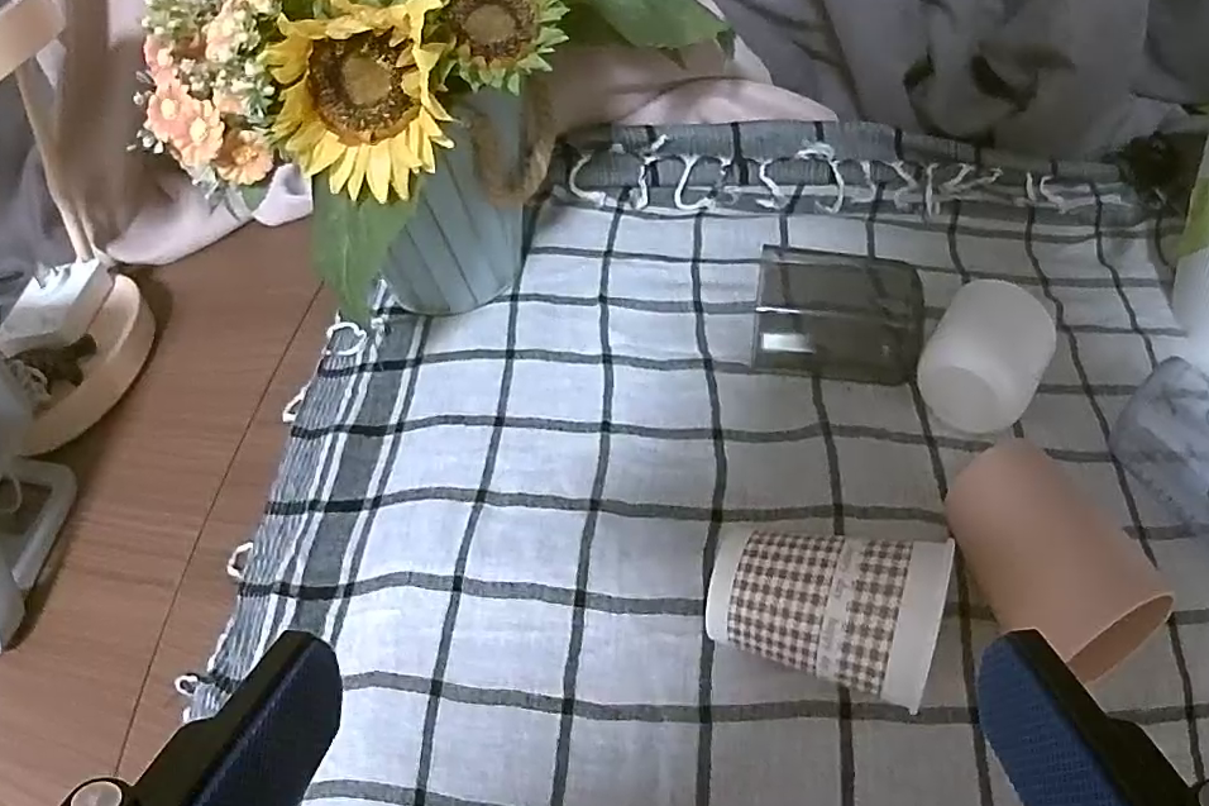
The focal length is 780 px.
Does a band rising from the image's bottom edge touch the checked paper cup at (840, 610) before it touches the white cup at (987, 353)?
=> yes
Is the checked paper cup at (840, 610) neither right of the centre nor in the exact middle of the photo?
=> no
